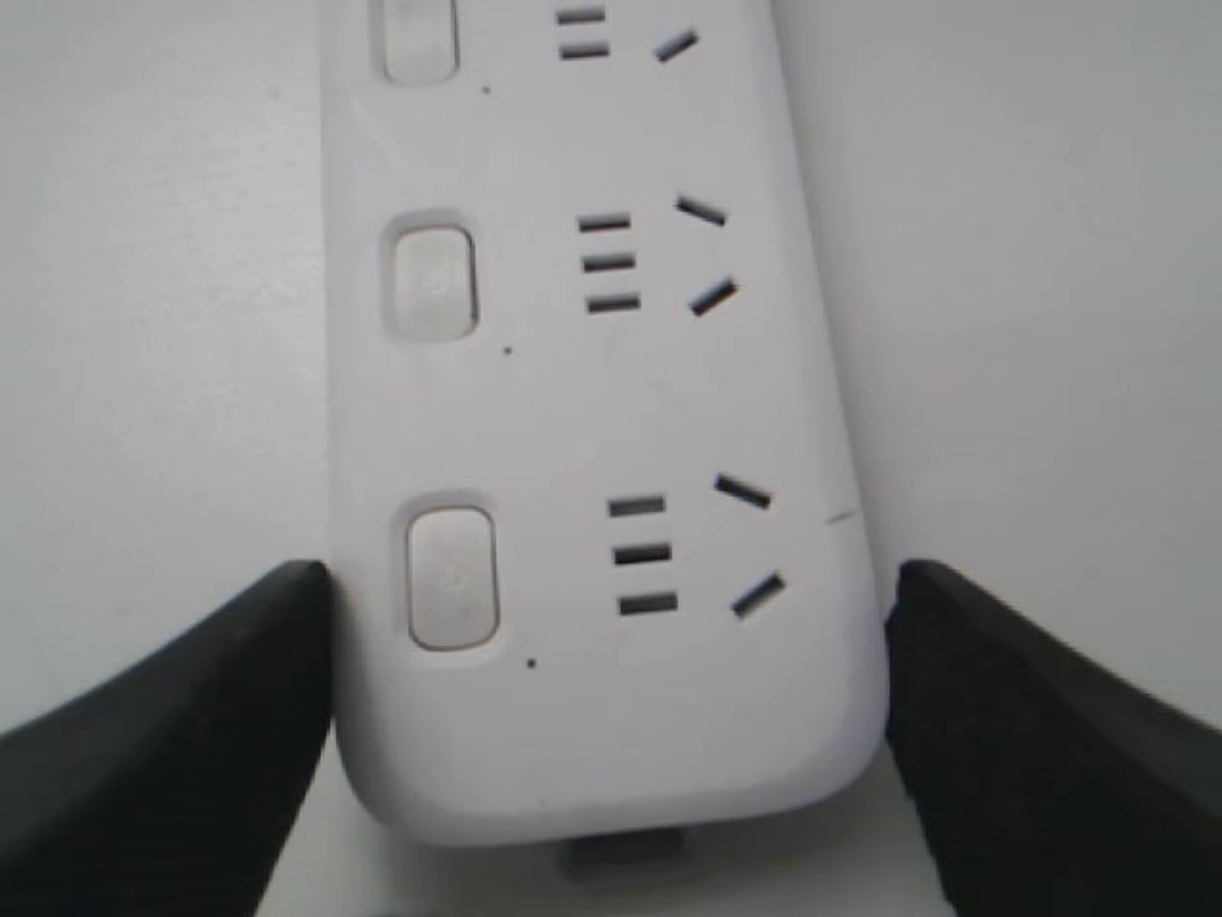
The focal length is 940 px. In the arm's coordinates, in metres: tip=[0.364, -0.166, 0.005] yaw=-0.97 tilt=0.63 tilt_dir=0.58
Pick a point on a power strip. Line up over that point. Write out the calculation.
Power strip: pixel (611, 726)
Where the gripper would land: (620, 666)
Offset right in the image ≈ -0.001 m
Offset up in the image ≈ -0.007 m
Image right, in the arm's axes = (cos(yaw), sin(yaw)) = (cos(-0.97), sin(-0.97)) = (0.565, -0.825)
Image up, in the arm's axes = (-sin(yaw), cos(yaw)) = (0.825, 0.565)
Move = offset right × image right + offset up × image up = -0.001 × (0.565, -0.825) + (-0.007) × (0.825, 0.565) = (-0.006, -0.003) m
Target = tip + move = (0.364, -0.166) + (-0.006, -0.003) = (0.358, -0.169) m
Distance to move = √((-0.006)² + (-0.003)²) = 0.007 m
Lined up to begin with (within 0.02 m)? 0.007 < 0.02, so yes
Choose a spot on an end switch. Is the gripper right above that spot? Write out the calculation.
End switch: pixel (453, 572)
Where the gripper would land: (620, 666)
Offset right in the image ≈ -0.021 m
Offset up in the image ≈ 0.011 m
Image right, in the arm's axes = (cos(yaw), sin(yaw)) = (cos(-0.97), sin(-0.97)) = (0.565, -0.825)
Image up, in the arm's axes = (-sin(yaw), cos(yaw)) = (0.825, 0.565)
Move = offset right × image right + offset up × image up = -0.021 × (0.565, -0.825) + 0.011 × (0.825, 0.565) = (-0.003, 0.024) m
Target = tip + move = (0.364, -0.166) + (-0.003, 0.024) = (0.361, -0.142) m
Distance to move = √((-0.003)² + 0.024²) = 0.024 m
Lined up (within 0.02 m)? 0.024 ≥ 0.02, so no
